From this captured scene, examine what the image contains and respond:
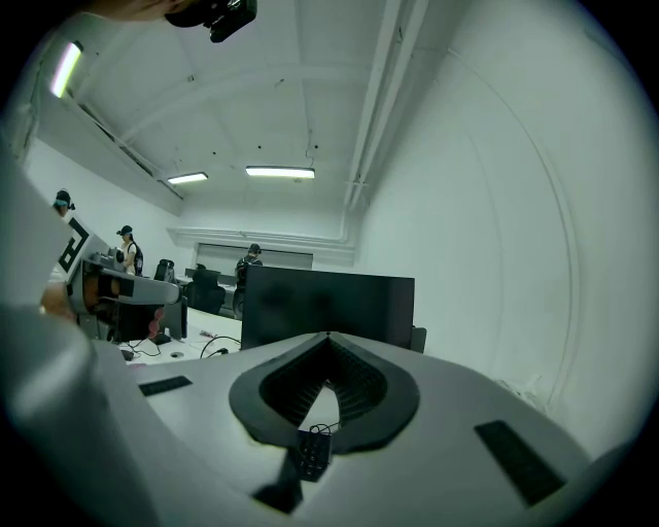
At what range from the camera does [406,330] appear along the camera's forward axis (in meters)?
0.495

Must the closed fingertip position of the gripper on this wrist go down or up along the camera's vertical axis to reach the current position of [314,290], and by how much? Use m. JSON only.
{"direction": "down", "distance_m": 0.047}

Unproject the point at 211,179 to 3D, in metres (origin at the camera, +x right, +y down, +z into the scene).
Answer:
(-3.032, -2.094, 3.181)

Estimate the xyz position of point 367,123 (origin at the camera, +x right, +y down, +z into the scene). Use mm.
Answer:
(399, -1463, 1309)

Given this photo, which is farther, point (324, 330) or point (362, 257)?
point (362, 257)

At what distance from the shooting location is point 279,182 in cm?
327.4

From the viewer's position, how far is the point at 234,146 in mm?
2309

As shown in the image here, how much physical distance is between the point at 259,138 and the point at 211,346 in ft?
10.061

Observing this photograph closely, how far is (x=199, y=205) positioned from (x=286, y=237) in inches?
116.16

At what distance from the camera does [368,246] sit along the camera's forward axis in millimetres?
2764

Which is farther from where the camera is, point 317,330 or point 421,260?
point 421,260

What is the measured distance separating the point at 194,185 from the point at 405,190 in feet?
17.200

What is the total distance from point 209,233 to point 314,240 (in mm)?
2844

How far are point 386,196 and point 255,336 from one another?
216.6 centimetres

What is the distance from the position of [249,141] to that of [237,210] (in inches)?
69.17

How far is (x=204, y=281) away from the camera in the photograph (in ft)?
4.397

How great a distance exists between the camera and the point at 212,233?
11.423 feet

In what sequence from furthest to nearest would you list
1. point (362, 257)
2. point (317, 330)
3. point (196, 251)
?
point (196, 251) > point (362, 257) > point (317, 330)

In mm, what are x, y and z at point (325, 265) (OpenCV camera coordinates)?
(-82, 99, 3624)

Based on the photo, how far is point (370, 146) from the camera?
1649mm

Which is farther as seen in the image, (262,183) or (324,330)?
(262,183)

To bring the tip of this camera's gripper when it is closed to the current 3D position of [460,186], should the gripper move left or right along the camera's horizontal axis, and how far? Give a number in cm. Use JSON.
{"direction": "right", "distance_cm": 75.7}

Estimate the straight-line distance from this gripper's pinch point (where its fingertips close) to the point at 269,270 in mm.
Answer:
457

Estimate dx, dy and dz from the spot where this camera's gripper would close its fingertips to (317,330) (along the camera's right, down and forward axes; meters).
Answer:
(-0.032, 0.179, 0.382)

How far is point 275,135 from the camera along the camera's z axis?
212.9 cm

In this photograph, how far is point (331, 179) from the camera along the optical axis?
3.054 metres

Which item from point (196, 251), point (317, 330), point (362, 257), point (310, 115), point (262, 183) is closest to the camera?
point (317, 330)
